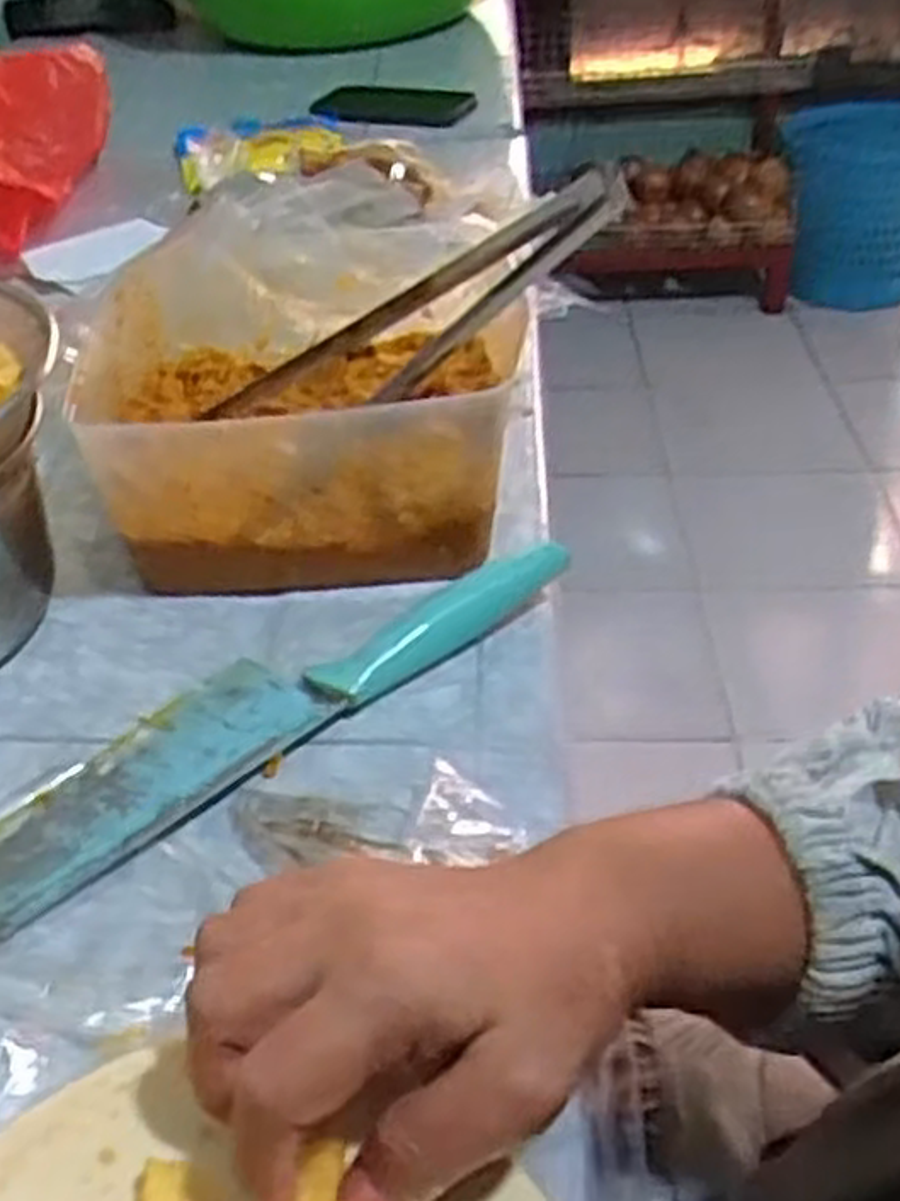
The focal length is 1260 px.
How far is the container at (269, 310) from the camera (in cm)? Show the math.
Opposite edges: (67, 385), (517, 385)
True span ≈ 23.2 cm
Apparent span = 517 − 67 = 450 px
Distance from the camera = focal length × true span / apparent span = 1260 × 23.2 / 450 = 65.0 cm
